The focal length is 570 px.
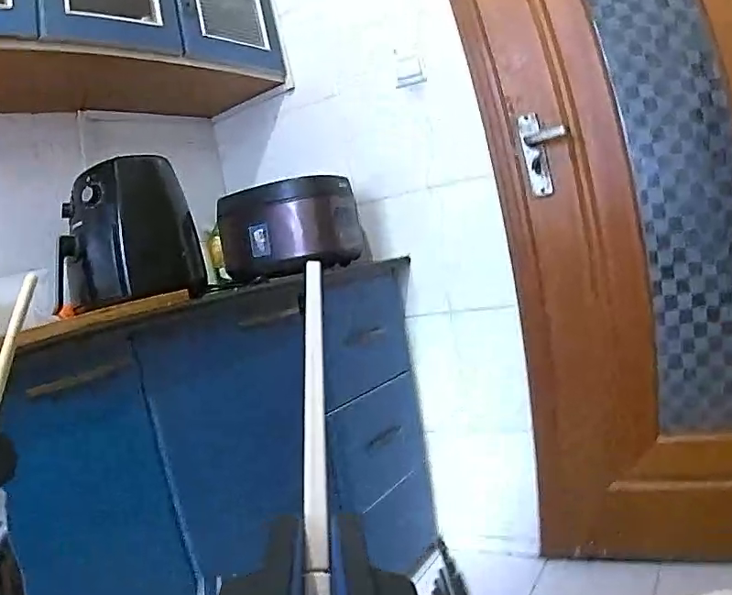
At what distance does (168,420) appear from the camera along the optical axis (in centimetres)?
74.6

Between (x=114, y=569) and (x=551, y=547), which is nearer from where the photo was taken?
(x=114, y=569)

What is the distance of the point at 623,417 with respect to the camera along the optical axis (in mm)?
1131

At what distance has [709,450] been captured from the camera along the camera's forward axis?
1037 millimetres

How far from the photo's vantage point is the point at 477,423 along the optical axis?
52.82 inches

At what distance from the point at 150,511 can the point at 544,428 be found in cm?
88.9

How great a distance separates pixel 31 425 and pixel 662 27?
1323mm

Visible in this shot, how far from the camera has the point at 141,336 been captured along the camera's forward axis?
726mm

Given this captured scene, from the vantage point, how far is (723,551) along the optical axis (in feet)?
3.337

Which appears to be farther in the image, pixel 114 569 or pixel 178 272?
pixel 178 272

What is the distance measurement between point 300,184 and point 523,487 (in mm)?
887

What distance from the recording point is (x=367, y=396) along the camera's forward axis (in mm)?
1199

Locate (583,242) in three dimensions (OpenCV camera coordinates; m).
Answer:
(0.461, -0.127, 1.133)

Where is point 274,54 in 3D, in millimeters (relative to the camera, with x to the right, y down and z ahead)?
(-230, -665, 1412)

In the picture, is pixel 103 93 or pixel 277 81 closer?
pixel 103 93

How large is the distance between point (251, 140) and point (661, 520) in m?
1.454

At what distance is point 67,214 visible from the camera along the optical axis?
38.12 inches

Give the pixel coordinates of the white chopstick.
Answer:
(315, 407)
